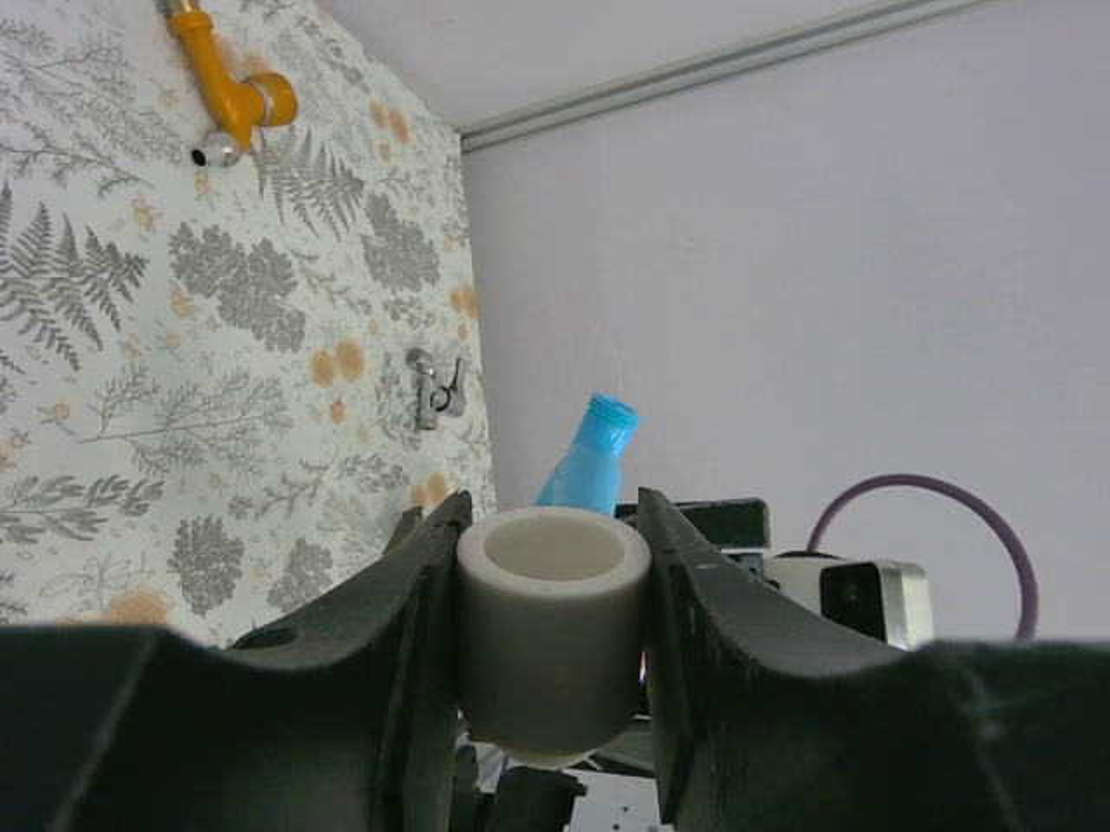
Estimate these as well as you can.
Prompt: Output the position of the white elbow fitting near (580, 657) relative to the camera: x, y, z in inches, axes x right, y down, z forward.
Response: (0.1, 1.5, 4.2)

Prompt: I need the 3D location of the orange faucet in the camera's coordinate frame (x right, y down, z forward). What is it in inches?
Response: (-9.0, -9.4, 19.8)

